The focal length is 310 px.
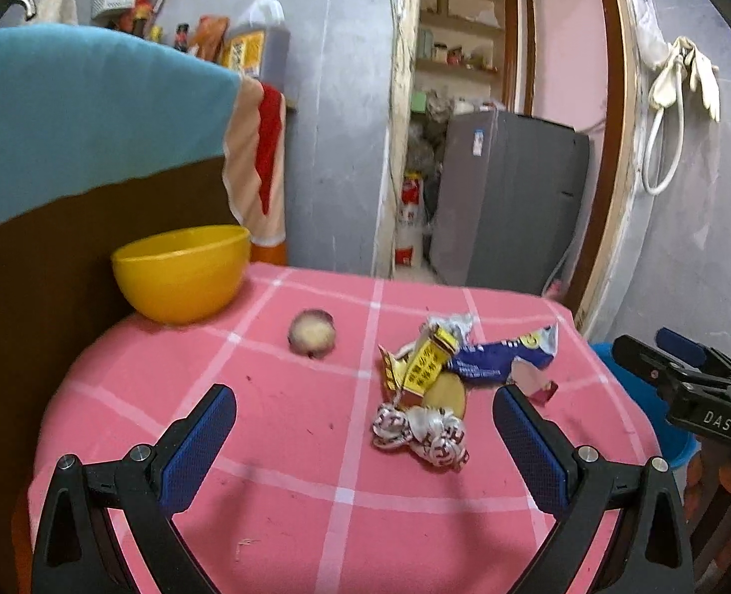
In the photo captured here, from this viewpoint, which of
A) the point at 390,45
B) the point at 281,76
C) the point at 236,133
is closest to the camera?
the point at 236,133

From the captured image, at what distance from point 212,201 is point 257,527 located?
0.371m

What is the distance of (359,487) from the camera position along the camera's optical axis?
13.6 cm

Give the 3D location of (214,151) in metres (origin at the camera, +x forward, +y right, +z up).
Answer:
(0.315, -0.186, 0.180)

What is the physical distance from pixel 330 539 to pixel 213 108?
1.261ft

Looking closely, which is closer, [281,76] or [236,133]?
[236,133]

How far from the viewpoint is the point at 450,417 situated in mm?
148

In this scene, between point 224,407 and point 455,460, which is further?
point 455,460

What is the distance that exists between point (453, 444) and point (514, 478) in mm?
52

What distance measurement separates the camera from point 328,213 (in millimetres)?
691

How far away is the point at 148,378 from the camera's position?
163 mm

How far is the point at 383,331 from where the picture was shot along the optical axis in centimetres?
27.5

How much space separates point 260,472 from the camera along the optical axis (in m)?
0.135

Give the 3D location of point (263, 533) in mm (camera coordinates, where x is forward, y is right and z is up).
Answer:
(104, -46, -109)

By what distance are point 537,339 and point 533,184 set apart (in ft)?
3.239

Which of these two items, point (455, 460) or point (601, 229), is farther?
point (601, 229)

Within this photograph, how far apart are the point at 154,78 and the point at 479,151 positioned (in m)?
1.105

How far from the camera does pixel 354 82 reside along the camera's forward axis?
0.546 m

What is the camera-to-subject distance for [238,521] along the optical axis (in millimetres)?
107

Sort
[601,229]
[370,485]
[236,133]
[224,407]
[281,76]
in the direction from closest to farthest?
[224,407]
[370,485]
[236,133]
[281,76]
[601,229]

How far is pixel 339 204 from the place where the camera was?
0.682m

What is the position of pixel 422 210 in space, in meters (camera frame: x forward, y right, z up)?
(1.584, 0.307, 0.465)

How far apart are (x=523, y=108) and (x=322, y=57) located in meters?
1.545
